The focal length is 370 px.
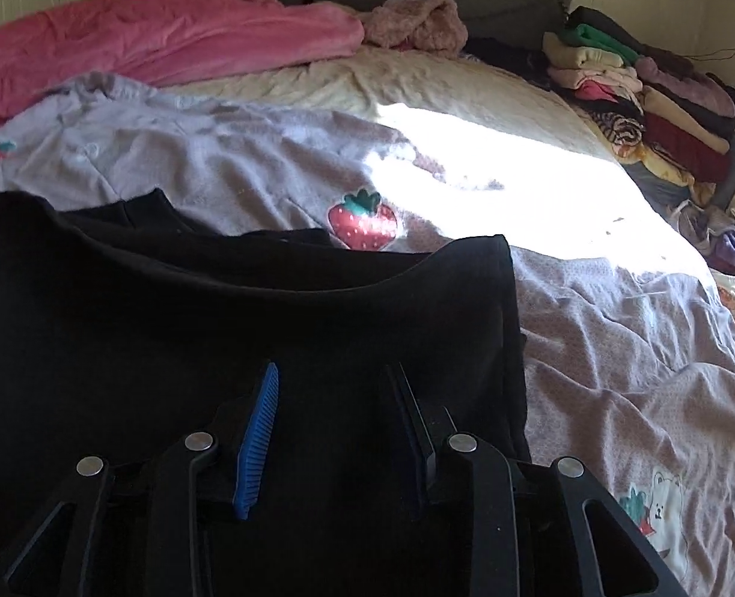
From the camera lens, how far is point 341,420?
0.484 feet

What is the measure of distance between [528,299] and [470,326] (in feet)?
0.316

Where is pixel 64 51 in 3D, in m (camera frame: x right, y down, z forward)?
(-0.594, -0.495, 0.418)

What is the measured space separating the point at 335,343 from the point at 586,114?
142.8cm

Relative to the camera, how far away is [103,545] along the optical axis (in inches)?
1.72

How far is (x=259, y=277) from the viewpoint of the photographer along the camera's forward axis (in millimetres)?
184

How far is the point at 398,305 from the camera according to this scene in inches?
6.49

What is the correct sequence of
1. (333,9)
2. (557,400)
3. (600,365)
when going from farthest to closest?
(333,9) > (600,365) > (557,400)

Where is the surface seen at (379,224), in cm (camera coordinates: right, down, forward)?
(1.0, -5.8, 28.9)

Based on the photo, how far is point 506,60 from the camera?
4.106 feet

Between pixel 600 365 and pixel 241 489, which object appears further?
pixel 600 365

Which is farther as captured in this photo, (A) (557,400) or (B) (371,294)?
(A) (557,400)

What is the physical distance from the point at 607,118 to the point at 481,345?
137.1cm

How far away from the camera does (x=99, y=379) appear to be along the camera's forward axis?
136 millimetres

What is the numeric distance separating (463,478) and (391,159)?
0.338m

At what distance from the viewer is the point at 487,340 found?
0.169 metres

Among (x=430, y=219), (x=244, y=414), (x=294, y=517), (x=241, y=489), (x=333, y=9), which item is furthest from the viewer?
(x=333, y=9)

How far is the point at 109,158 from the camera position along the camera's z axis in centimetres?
28.4

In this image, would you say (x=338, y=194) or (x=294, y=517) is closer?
(x=294, y=517)

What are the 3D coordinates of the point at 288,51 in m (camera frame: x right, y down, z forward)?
(-0.167, -0.558, 0.684)

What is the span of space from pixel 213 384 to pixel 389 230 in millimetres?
185

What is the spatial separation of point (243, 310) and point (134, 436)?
3.01 inches

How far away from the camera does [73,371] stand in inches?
5.25
